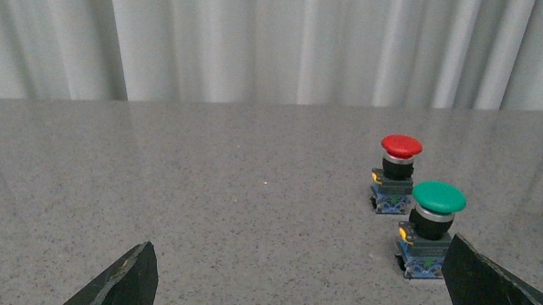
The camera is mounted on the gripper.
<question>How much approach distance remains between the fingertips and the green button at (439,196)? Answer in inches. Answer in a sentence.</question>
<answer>The forward distance from the fingertips along the gripper's axis to the green button at (439,196) is 5.6 in.</answer>
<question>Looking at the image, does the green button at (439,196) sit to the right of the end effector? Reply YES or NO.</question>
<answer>YES</answer>
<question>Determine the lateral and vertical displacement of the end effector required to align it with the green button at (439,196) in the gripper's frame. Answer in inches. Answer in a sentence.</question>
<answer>The sideways and vertical offset from the gripper's axis to the green button at (439,196) is 4.7 in to the right and 3.1 in down.</answer>
